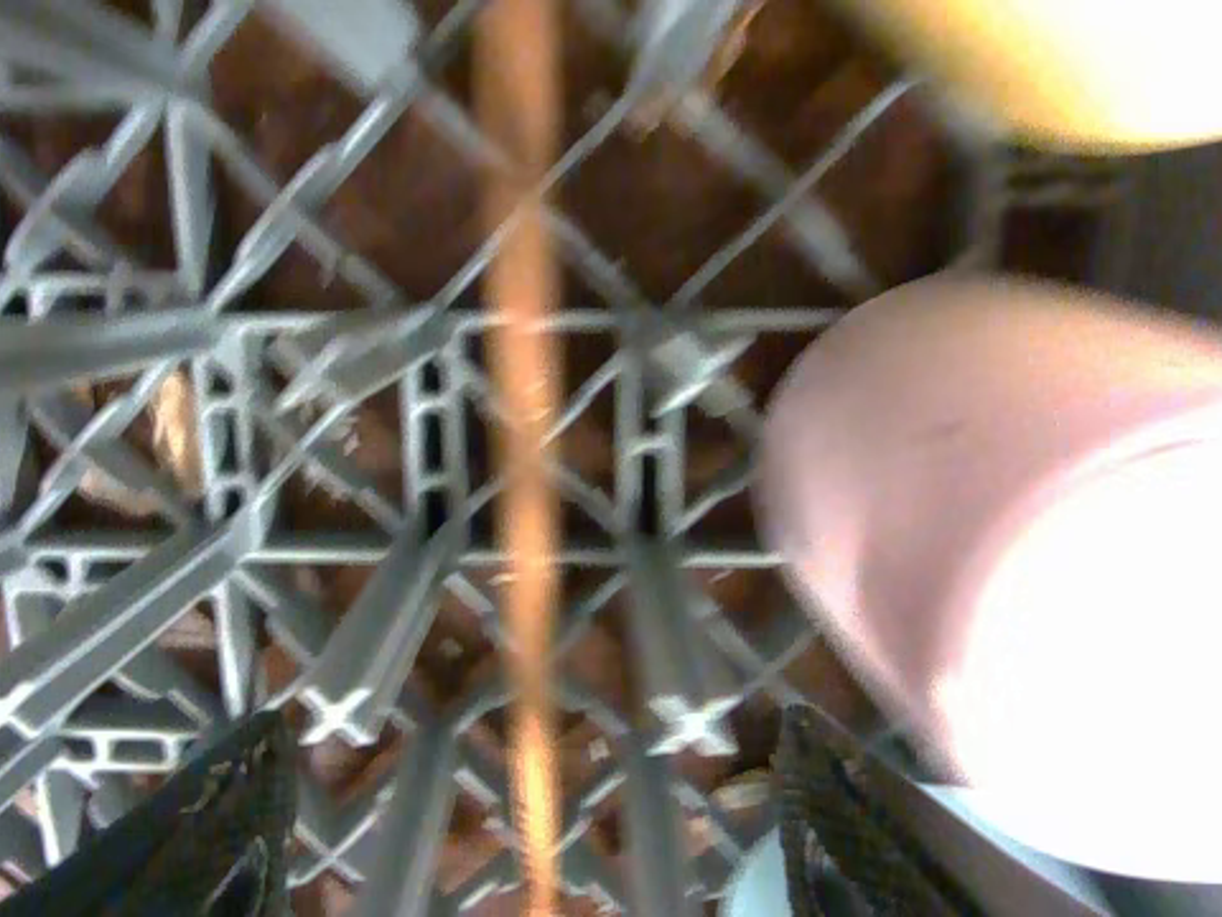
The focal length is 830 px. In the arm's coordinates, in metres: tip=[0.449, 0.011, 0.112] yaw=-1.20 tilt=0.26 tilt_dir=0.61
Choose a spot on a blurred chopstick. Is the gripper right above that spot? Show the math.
Blurred chopstick: at (528, 462)
Where the gripper would land: (566, 515)
Gap right in the picture ≈ -0.009 m
Gap up in the picture ≈ 0.013 m
Picture right, in the arm's axes = (cos(yaw), sin(yaw)) = (cos(-1.20), sin(-1.20)) = (0.362, -0.932)
Picture up, in the arm's axes = (-sin(yaw), cos(yaw)) = (0.932, 0.362)
Move = gap right * picture right + gap up * picture up = -0.009 * (0.362, -0.932) + 0.013 * (0.932, 0.362) = (0.009, 0.013) m
New position = tip + move = (0.449, 0.011) + (0.009, 0.013) = (0.458, 0.024) m
Length of the move = sqrt(0.009^2 + 0.013^2) = 0.016 m
Lined up (within 0.02 m)? 0.016 < 0.02, so yes
